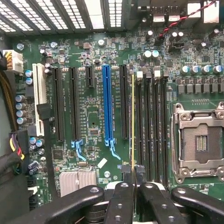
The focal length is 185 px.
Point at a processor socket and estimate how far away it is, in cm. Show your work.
Pixel: (200, 143)
Edge pixels: (200, 110), (202, 176)
Span in pixels = sqrt((202 - 200)^2 + (176 - 110)^2) = 66 px
Physical span ≈ 8.4 cm
Depth = focal length * physical span / span in pixels = 185 * 8.4 / 66 = 23.5 cm
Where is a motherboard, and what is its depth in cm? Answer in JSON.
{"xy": [90, 140], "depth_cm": 23.3}
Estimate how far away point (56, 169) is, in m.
0.235
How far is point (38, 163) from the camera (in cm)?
23.5
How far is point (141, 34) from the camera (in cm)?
22.6
